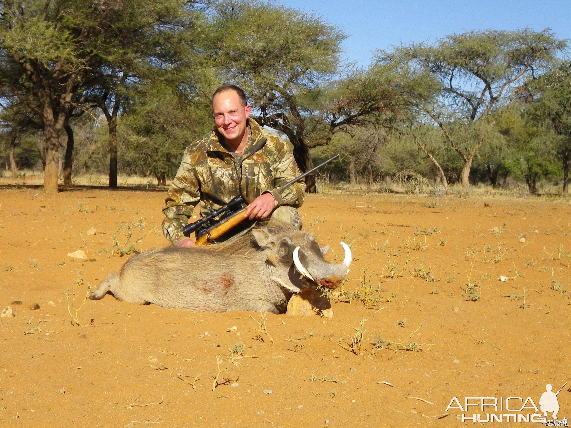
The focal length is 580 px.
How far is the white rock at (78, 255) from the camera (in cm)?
596.9
